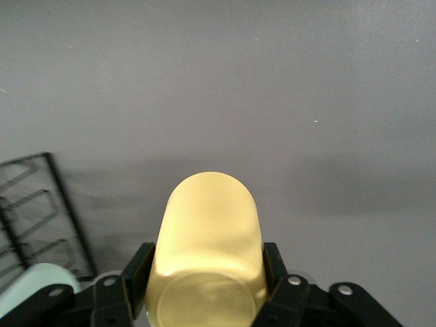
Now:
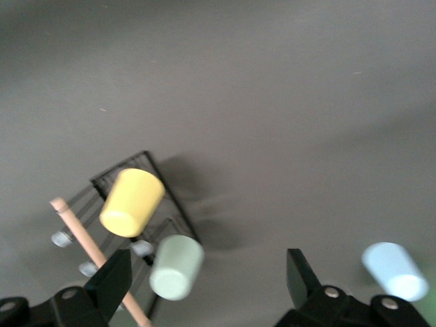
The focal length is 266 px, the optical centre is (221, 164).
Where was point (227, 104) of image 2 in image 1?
[150, 120]
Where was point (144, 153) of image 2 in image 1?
[44, 154]
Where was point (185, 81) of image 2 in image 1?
[103, 79]
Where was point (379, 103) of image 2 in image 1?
[334, 164]
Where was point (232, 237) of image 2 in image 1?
hidden
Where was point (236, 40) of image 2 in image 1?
[173, 43]
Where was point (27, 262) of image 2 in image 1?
out of view
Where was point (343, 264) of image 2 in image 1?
out of view
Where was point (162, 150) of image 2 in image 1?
[67, 155]
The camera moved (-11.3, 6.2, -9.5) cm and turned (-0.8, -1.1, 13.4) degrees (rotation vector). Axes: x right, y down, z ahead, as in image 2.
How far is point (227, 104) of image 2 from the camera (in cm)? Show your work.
In image 1: (150, 120)
Lens distortion: small
Corrected for the turn = (150, 120) rotated by (0.8, 1.1, -13.4) degrees = (147, 133)
Disparity in x = 147 − 227 = -80 px
Pixels from centre = 147 − 221 = -74 px
Depth = (focal length × move right − pixels from centre × move ahead) / disparity = (266 × (-11.3) − (-74) × (-9.5)) / (-80) = (-3005.8 − 703) / (-80) = -3708.8 / (-80) = 46.4 cm
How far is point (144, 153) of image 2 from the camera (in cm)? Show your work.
In image 1: (44, 154)
Lens distortion: small
Corrected for the turn = (44, 154) rotated by (0.8, 1.1, -13.4) degrees = (53, 191)
Disparity in x = 53 − 144 = -91 px
Pixels from centre = 53 − 221 = -168 px
Depth = (focal length × move right − pixels from centre × move ahead) / disparity = (266 × (-11.3) − (-168) × (-9.5)) / (-91) = (-3005.8 − 1596) / (-91) = -4601.8 / (-91) = 50.6 cm
